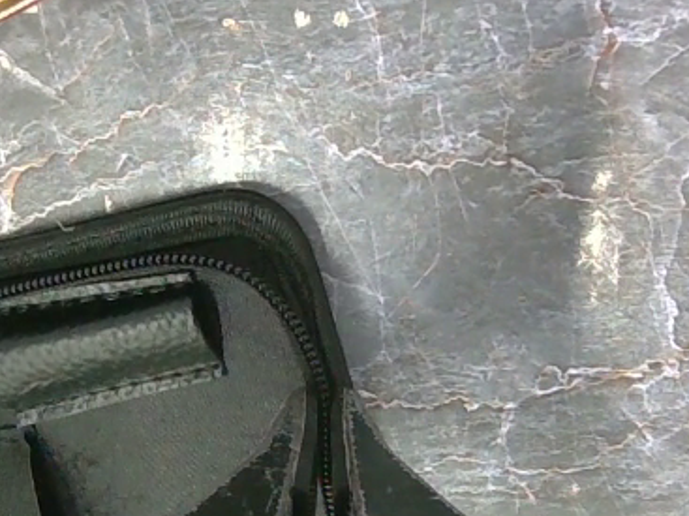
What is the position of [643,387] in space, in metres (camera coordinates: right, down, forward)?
(0.058, 0.025, 0.141)

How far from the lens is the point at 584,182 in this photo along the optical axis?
0.436ft

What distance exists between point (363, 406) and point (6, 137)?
9.4 centimetres

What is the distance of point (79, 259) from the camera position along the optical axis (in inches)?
6.11

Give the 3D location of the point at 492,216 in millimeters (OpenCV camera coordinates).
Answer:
(28, -8, 138)

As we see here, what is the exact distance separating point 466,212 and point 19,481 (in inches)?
4.78

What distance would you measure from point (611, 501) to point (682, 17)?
0.09m

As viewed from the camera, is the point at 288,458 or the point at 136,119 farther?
the point at 136,119

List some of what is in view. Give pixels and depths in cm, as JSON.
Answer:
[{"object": "black case", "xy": [171, 455], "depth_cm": 16.7}]

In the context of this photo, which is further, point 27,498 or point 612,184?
point 27,498

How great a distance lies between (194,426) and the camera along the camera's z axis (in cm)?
16.4

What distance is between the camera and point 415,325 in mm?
147

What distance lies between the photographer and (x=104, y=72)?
14.6 centimetres

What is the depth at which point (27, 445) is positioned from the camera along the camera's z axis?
167mm

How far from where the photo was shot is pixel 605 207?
133 millimetres

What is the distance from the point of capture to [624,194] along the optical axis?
13.2 cm

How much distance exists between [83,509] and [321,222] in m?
0.10
